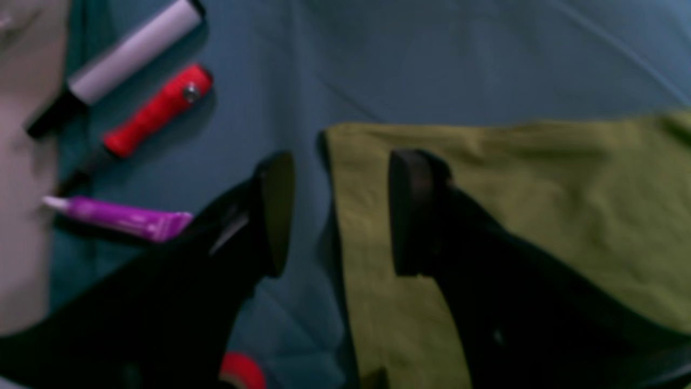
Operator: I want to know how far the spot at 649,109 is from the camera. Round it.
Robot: about 21 centimetres
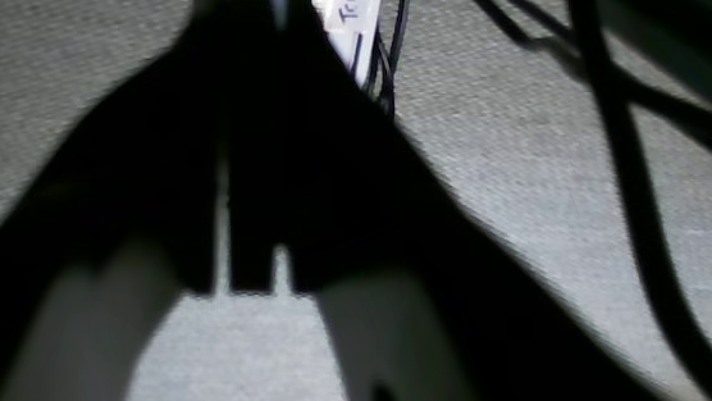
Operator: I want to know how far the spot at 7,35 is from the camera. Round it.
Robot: about 60 centimetres
